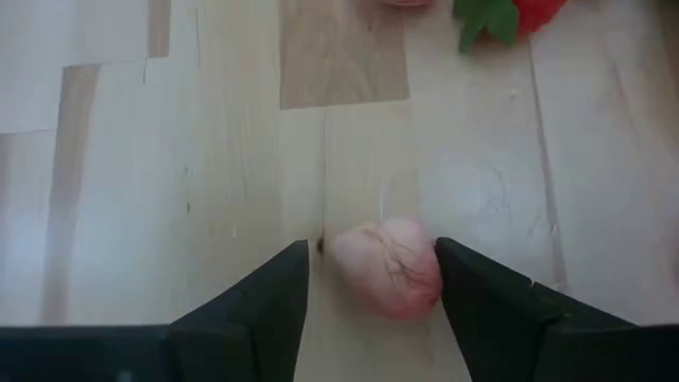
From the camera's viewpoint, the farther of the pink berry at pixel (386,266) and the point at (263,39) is the point at (263,39).
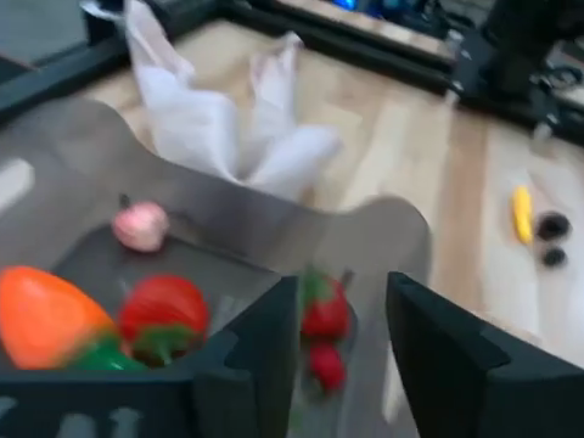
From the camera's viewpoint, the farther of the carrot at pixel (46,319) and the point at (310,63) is the point at (310,63).
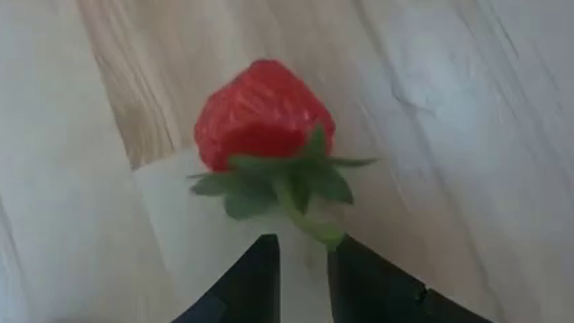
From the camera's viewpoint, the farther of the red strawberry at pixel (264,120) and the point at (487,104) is the point at (487,104).
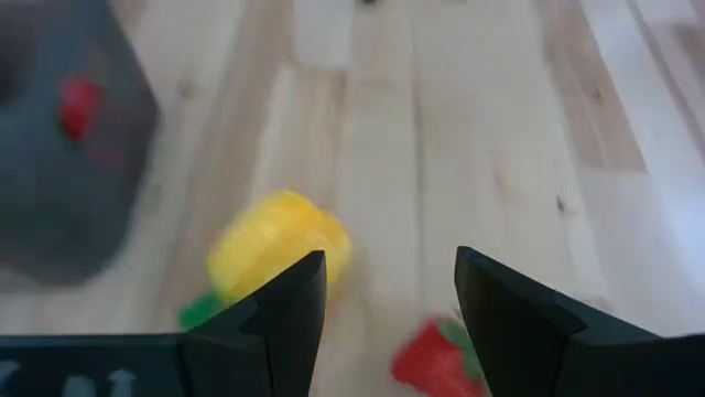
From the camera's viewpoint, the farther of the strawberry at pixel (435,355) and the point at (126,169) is the point at (126,169).
